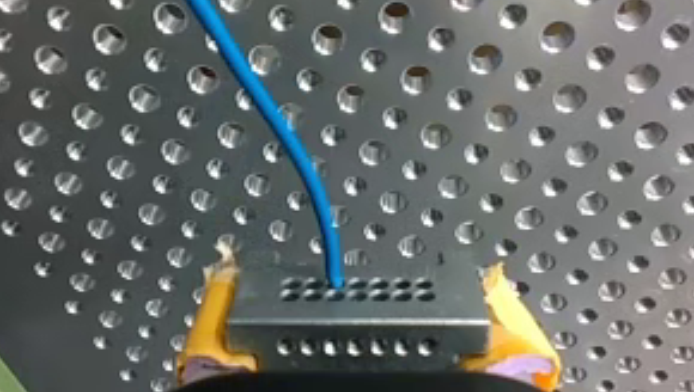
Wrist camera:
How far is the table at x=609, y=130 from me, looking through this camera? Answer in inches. 8.6
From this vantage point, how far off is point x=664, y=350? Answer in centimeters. 27.1
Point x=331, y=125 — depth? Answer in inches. 8.7
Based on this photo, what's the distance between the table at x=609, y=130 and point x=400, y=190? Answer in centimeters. 6.6
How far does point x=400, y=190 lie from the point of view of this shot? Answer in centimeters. 23.4
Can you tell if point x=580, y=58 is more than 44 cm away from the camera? nope
